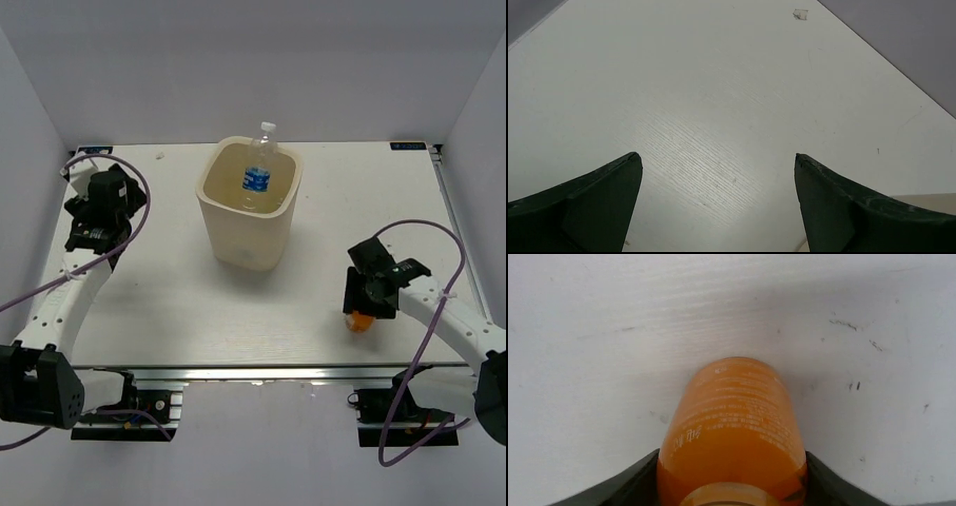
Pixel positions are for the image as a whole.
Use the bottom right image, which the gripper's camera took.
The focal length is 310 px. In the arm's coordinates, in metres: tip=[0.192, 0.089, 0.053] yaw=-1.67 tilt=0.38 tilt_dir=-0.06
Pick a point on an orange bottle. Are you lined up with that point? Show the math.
Orange bottle: at (732, 419)
Where the gripper would land: (738, 415)
Error right in the image ≈ 0.001 m
Error up in the image ≈ 0.033 m
Image right, in the arm's axes = (cos(yaw), sin(yaw)) = (cos(-1.67), sin(-1.67)) = (-0.099, -0.995)
Image up, in the arm's axes = (-sin(yaw), cos(yaw)) = (0.995, -0.099)
Move = error right · image right + error up · image up = 0.001 · (-0.099, -0.995) + 0.033 · (0.995, -0.099) = (0.033, -0.004) m
Target = tip + move = (0.192, 0.089) + (0.033, -0.004) = (0.225, 0.085) m
Length of the move = √(0.033² + (-0.004)²) = 0.033 m
Lined up (within 0.02 m)? 0.033 ≥ 0.02, so no
